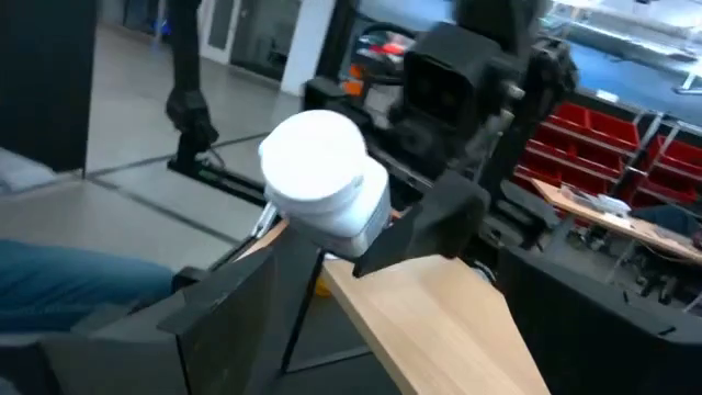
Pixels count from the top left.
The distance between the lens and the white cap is 132 mm.
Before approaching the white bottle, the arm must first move 19 mm left and 14 mm up.
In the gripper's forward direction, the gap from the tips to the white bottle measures 22 mm.
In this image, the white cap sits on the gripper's left.
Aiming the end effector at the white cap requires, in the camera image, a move up.
